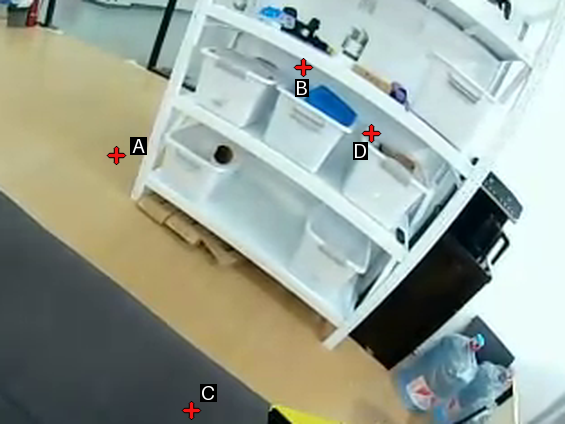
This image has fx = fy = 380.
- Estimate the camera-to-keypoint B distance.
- 1.64 m
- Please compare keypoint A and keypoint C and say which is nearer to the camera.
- keypoint C
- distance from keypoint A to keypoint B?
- 1.07 m
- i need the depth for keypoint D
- 1.57 m
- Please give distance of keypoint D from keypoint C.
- 1.43 m
